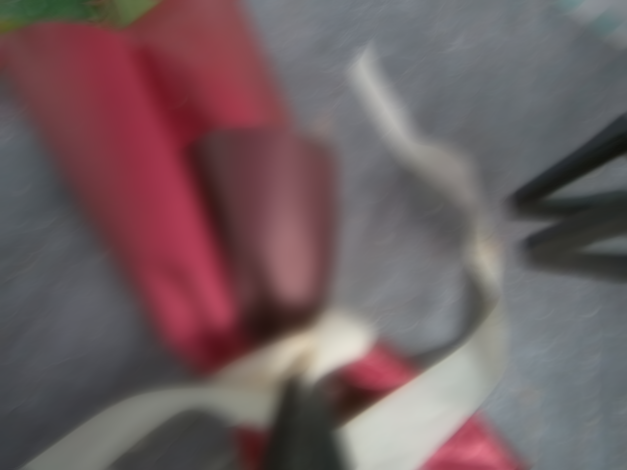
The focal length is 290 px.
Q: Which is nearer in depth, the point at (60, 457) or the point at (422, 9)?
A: The point at (60, 457)
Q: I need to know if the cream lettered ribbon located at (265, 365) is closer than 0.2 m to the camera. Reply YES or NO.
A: YES
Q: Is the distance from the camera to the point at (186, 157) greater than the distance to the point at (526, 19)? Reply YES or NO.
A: NO
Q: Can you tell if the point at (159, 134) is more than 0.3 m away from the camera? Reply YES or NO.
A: NO
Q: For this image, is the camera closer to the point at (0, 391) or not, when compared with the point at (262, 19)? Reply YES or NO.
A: YES
